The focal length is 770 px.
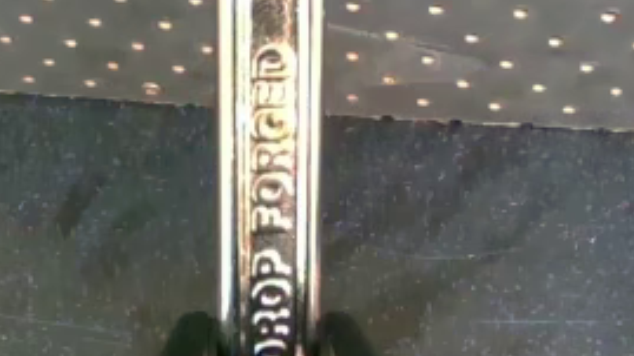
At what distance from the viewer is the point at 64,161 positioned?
30.1 centimetres

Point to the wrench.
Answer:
[269,10]

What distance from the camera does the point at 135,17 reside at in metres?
0.26

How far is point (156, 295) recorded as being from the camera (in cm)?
27.9

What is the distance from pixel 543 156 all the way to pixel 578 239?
0.03 meters

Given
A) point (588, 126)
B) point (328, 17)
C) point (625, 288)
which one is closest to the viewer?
point (328, 17)

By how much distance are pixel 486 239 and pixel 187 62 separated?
126 mm

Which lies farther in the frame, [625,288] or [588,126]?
[588,126]

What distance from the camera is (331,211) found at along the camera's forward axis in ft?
0.95

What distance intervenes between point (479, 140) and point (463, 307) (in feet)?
0.21

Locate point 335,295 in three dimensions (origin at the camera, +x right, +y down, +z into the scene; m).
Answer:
(0.006, 0.041, 0.277)

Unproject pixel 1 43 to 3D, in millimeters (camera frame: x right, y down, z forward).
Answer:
(-122, -51, 280)

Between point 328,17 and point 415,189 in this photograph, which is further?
point 415,189

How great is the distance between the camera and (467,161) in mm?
295

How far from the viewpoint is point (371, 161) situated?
296 mm

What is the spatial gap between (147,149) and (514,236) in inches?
5.60

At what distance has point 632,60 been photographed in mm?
257

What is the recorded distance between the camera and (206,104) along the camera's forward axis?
30.7 cm
